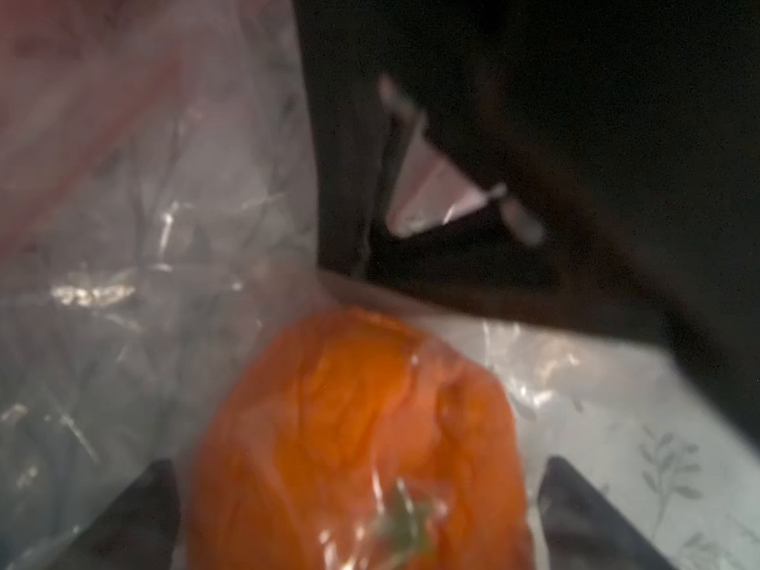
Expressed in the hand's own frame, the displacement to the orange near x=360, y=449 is 0 mm right, 21 mm up and 10 mm back.
